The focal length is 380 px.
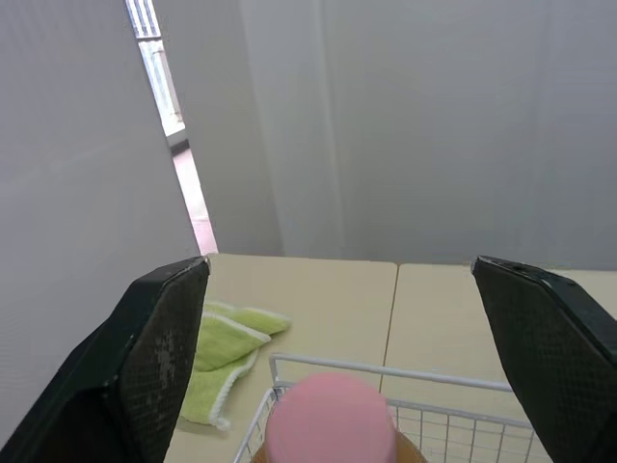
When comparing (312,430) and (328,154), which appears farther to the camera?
(328,154)

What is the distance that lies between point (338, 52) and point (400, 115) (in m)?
0.181

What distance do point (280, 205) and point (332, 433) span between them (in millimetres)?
763

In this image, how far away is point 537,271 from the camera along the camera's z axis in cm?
8.0

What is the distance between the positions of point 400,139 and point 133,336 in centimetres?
81.2

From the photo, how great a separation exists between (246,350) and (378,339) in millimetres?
166

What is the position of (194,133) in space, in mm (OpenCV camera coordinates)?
(-247, -210, 809)

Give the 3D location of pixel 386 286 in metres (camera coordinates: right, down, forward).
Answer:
(0.115, 0.083, 0.574)

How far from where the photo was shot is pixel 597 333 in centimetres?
6.1

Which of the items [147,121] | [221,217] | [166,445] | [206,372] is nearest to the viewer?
[166,445]

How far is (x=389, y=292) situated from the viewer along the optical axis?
55.6cm

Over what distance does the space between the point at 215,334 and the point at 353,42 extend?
0.625 metres

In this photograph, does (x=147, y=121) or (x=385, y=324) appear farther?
(x=147, y=121)

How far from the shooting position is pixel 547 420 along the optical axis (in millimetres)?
72

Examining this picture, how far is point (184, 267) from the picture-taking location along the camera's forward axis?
0.288 feet

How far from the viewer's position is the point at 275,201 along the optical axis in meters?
0.827

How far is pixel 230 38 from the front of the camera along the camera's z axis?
692 mm

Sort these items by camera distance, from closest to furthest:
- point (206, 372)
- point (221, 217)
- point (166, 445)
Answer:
point (166, 445)
point (206, 372)
point (221, 217)

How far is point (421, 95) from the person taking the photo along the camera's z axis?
30.52 inches

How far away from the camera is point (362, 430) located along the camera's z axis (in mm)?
87

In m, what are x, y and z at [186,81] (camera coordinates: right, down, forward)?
(-0.248, -0.302, 0.758)

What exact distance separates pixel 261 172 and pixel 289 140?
91mm

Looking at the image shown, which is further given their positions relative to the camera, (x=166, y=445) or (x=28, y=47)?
(x=28, y=47)
